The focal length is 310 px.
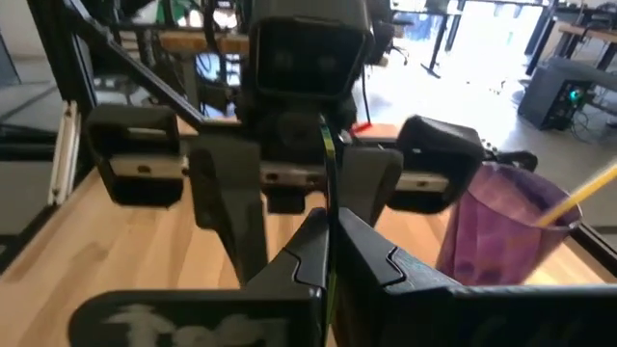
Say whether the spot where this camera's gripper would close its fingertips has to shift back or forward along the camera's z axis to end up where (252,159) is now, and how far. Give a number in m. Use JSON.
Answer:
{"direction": "forward", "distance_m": 0.019}

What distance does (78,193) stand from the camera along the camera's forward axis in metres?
0.452

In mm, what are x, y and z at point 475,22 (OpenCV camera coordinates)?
(2178, -1899, 3980)

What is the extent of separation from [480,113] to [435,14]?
1498 millimetres

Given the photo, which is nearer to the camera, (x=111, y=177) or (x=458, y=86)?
(x=111, y=177)

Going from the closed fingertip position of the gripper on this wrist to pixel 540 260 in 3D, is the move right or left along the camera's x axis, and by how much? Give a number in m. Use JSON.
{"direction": "right", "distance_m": 0.178}

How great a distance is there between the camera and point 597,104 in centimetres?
265.5

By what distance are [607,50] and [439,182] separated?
3.850 meters

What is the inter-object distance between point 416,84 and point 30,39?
168.01 inches

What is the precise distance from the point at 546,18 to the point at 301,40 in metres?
4.695

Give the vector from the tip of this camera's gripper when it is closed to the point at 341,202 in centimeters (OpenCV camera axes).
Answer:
(0.5, -0.4, 3.0)

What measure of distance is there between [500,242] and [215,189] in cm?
22.8

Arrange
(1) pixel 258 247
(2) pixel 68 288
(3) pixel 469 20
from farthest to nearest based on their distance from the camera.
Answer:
(3) pixel 469 20 > (2) pixel 68 288 > (1) pixel 258 247

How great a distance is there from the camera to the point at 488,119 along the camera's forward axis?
2.956 m

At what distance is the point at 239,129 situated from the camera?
150mm

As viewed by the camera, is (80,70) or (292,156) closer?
(292,156)

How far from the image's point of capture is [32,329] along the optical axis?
28.8cm

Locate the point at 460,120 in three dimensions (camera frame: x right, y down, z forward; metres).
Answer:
(1.421, -0.464, 2.872)

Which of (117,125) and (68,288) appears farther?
(68,288)

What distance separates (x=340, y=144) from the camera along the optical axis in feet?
0.477

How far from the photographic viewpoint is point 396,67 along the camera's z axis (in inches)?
166.80

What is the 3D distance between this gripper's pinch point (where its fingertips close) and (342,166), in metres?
0.035

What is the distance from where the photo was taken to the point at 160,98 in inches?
18.87

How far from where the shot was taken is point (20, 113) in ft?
8.174

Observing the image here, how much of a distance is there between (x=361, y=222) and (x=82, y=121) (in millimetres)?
526

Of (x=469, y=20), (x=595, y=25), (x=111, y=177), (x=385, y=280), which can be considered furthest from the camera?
(x=469, y=20)

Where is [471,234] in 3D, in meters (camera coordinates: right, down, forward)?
(0.138, 0.054, 0.260)
